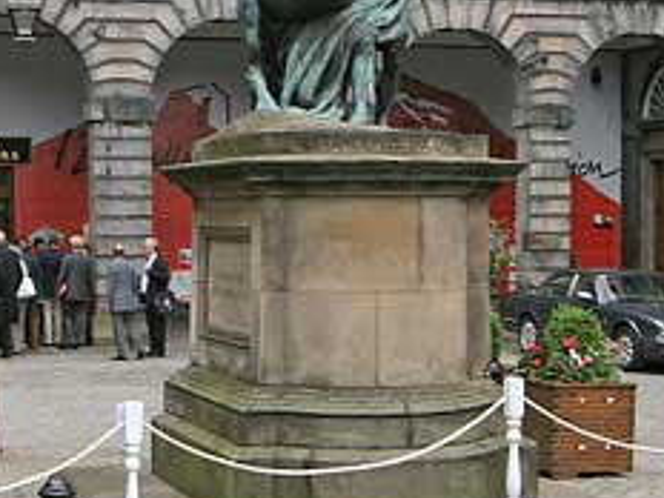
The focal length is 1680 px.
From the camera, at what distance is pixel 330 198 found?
34.3 ft

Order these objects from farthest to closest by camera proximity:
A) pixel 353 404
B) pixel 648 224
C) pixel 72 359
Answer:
pixel 648 224, pixel 72 359, pixel 353 404

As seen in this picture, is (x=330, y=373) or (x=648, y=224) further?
(x=648, y=224)

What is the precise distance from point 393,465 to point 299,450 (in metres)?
0.63

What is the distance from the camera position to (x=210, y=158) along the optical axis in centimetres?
1127

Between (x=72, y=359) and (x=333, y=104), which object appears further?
(x=72, y=359)

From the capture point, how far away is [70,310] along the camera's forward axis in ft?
86.3

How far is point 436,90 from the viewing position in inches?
1322

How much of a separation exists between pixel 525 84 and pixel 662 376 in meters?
8.96

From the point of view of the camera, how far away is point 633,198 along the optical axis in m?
34.6

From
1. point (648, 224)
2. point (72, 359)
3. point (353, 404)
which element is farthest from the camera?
point (648, 224)

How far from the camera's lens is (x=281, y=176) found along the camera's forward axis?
408 inches

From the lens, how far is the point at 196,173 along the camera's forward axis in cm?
1140

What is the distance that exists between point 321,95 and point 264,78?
0.51 metres

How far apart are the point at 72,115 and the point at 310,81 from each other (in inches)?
775

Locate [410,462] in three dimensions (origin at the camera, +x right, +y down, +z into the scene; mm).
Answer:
(484, 1316, 10363)

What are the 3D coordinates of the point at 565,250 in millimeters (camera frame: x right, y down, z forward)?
(4149, 34, 30251)

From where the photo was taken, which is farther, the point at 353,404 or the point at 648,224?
the point at 648,224

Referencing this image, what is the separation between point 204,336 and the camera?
12050 millimetres

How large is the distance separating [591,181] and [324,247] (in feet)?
81.3

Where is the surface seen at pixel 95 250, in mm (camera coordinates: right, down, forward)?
(-3926, 24, 27872)

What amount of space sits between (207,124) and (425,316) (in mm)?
21498

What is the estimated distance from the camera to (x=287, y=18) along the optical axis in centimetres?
1173
